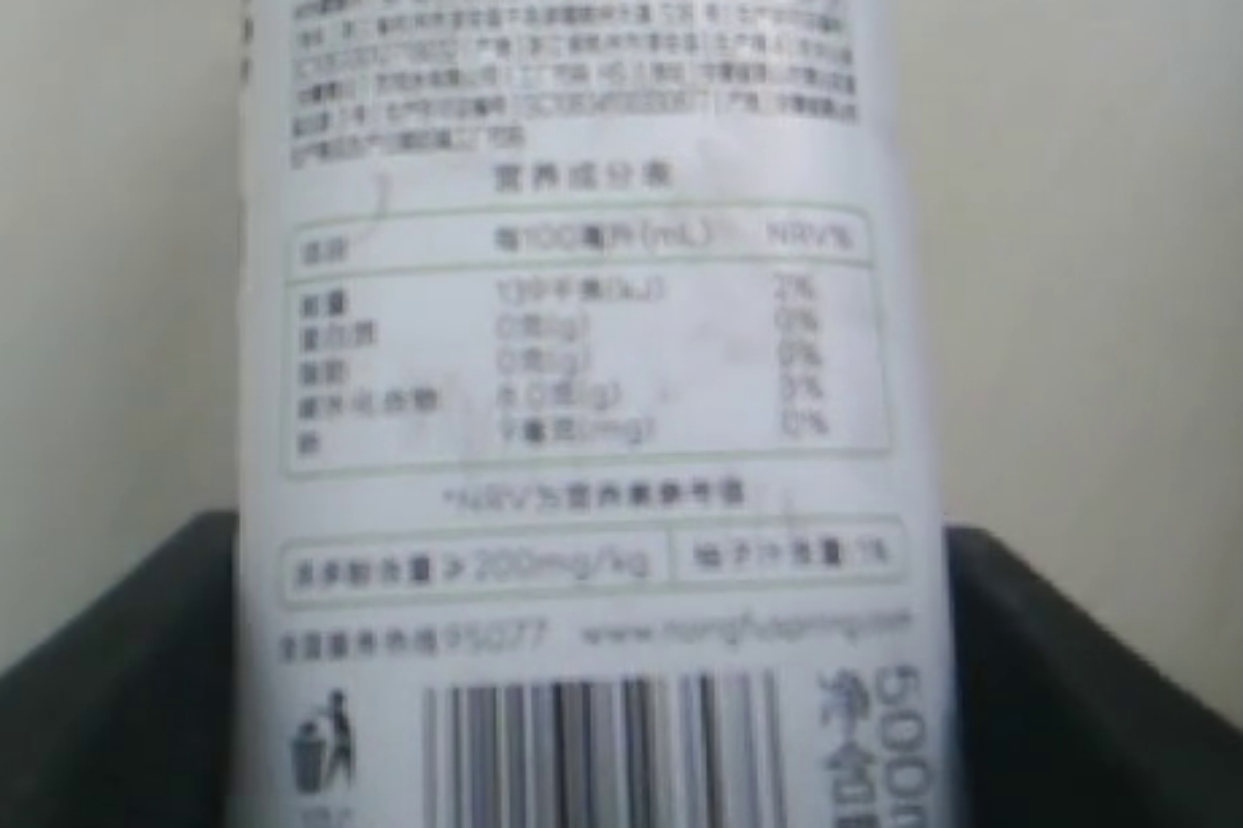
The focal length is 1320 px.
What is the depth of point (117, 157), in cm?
18.6
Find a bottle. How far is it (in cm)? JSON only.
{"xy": [594, 637], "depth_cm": 9.8}
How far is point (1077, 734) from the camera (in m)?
0.084
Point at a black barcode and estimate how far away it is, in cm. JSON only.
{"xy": [608, 778], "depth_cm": 9.6}
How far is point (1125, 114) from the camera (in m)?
0.182
